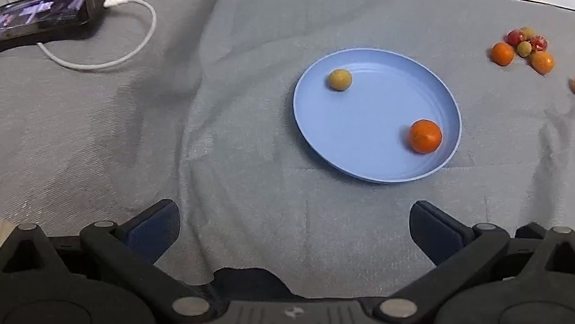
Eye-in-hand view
> If the yellowish fruit located at <340, 80> rolls and bumps the phone located at <65, 14>, does the phone located at <65, 14> get pushed right or left as the camera sees it?
A) left B) right
A
> With x growing to the right, is centre_x minus the phone located at <65, 14>'s x less than zero?
A) yes B) no
B
> Scanning the photo from top to bottom, do you reach the yellowish fruit located at <340, 80> after the phone located at <65, 14>?
A) no B) yes
B
> Under the rule 'ignore the yellowish fruit located at <340, 80> unless it is the nearer of it and the phone located at <65, 14> to the lens', is the yellowish fruit located at <340, 80> ignored?
A) no B) yes
B
